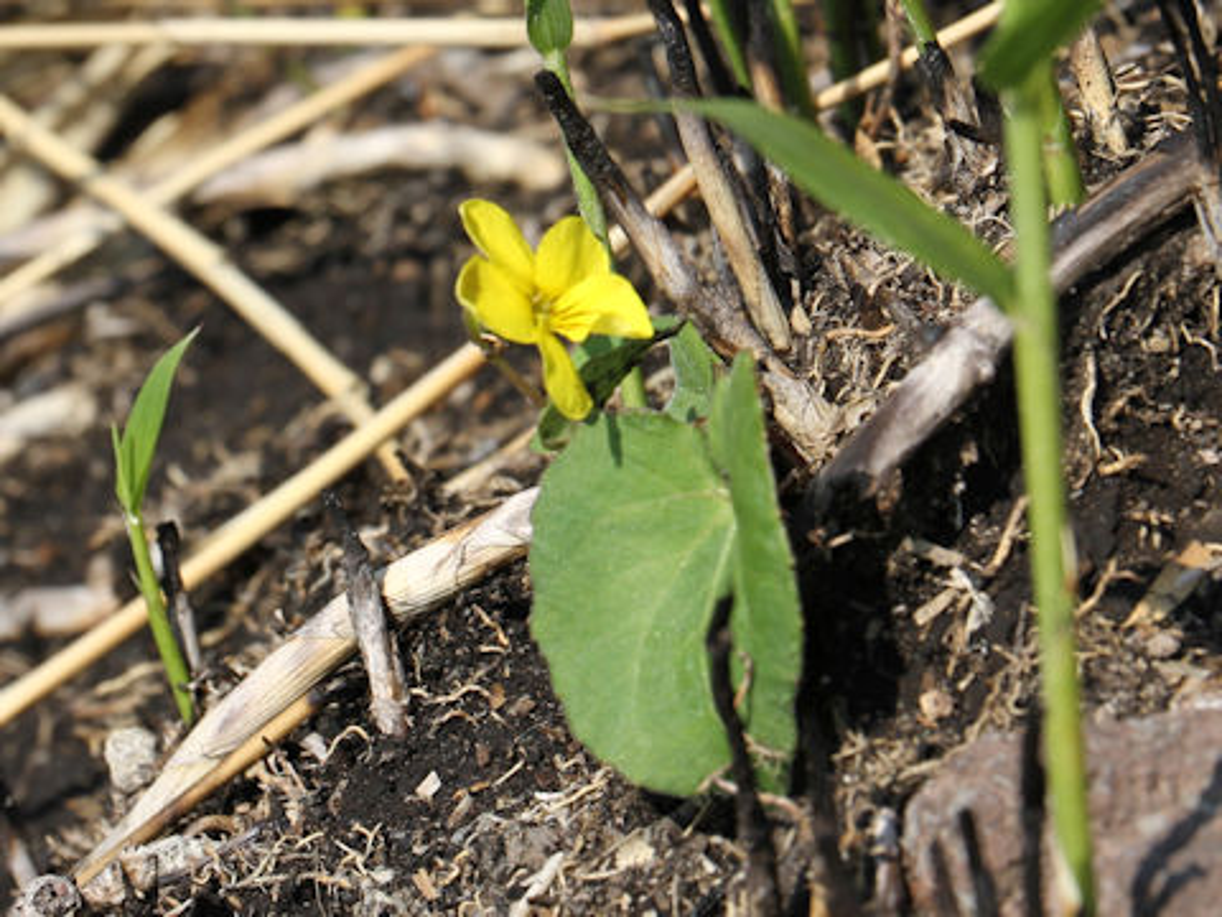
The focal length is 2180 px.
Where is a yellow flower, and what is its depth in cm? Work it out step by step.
Position in the image: (546, 294)
Edges: (462, 205), (591, 406)
Size in pixels = √((591 − 462)² + (406 − 205)²) = 239 px
Actual size ≈ 2.0 cm
Depth = focal length × actual size ÷ size in pixels = 2180 × 2.0 ÷ 239 = 18.2 cm
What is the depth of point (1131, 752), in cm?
16.9
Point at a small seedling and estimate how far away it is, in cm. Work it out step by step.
Position in the image: (131, 503)
Edges: (156, 365), (187, 722)
Size in pixels = √((187 − 156)² + (722 − 365)²) = 358 px
Actual size ≈ 3.3 cm
Depth = focal length × actual size ÷ size in pixels = 2180 × 3.3 ÷ 358 = 20.1 cm
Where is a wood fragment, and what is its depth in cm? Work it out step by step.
Position in the image: (324, 658)
Edges: (75, 872), (533, 490)
Size in pixels = √((533 − 75)² + (872 − 490)²) = 596 px
Actual size ≈ 5.6 cm
Depth = focal length × actual size ÷ size in pixels = 2180 × 5.6 ÷ 596 = 20.5 cm
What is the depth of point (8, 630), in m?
0.271
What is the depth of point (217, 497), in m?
0.275
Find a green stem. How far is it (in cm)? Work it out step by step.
Position in the image: (159, 620)
Edges: (126, 510), (189, 724)
Size in pixels = √((189 − 126)² + (724 − 510)²) = 223 px
Actual size ≈ 2.2 cm
Depth = focal length × actual size ÷ size in pixels = 2180 × 2.2 ÷ 223 = 21.5 cm
